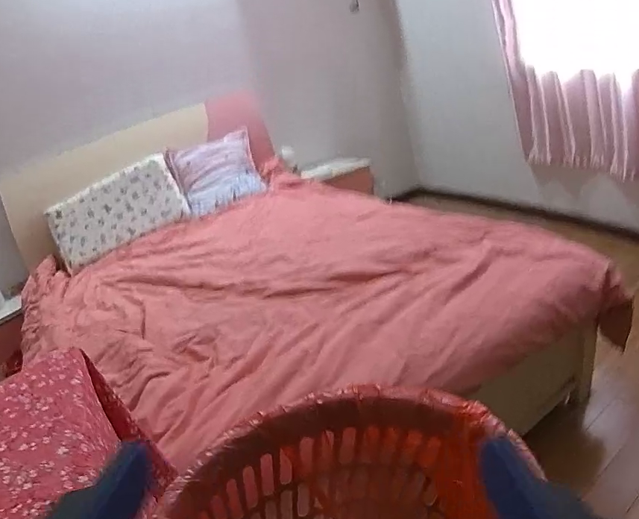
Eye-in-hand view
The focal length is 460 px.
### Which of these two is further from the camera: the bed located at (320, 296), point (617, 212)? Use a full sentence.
In terms of distance to the camera, between the bed located at (320, 296) and point (617, 212) the larger belongs to point (617, 212).

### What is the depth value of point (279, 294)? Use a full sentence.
The range from the camera to point (279, 294) is 1.16 m.

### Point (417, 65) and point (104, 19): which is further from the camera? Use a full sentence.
Of point (417, 65) and point (104, 19), the more distant from the viewpoint is point (417, 65).

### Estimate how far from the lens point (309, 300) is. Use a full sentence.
The distance from the camera to point (309, 300) comes out to 1.09 m.

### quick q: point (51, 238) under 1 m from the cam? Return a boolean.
false

